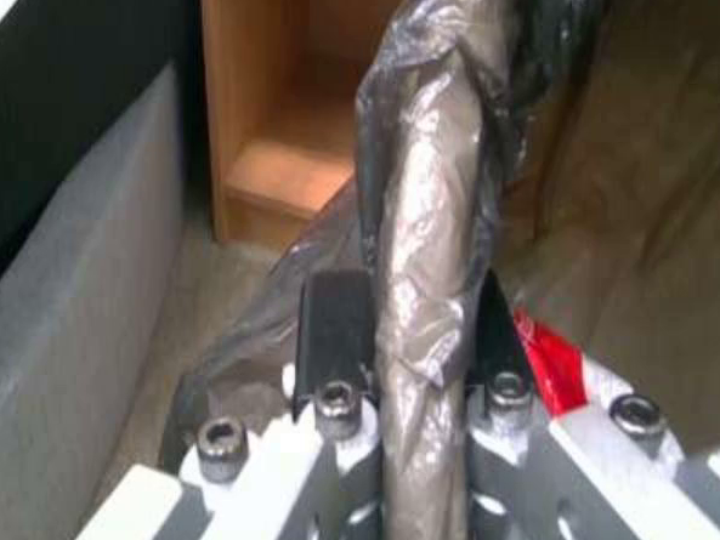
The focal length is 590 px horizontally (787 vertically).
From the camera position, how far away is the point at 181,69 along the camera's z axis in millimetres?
617

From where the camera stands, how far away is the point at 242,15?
640 mm

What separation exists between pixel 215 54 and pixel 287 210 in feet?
0.511

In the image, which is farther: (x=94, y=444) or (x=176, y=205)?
(x=176, y=205)

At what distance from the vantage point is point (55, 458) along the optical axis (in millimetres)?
455

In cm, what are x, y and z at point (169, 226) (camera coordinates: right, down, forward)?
(-20.0, -3.5, 61.5)

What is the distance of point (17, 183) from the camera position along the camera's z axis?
1.331 ft

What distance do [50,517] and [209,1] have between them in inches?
14.80

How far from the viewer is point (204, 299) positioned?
25.54 inches

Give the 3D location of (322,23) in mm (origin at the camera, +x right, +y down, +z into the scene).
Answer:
(-55, -272, 860)

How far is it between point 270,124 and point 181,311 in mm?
230

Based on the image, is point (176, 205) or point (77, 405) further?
point (176, 205)

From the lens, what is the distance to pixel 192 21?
0.613 m

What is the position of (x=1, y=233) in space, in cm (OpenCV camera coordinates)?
(-25.0, -1.9, 40.2)

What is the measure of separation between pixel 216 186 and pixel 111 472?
0.864 feet

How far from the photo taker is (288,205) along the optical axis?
2.229 ft

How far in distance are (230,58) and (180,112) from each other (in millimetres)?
69

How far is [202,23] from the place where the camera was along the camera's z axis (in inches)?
25.12

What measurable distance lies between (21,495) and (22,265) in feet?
0.407

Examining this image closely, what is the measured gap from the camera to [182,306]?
0.639 m
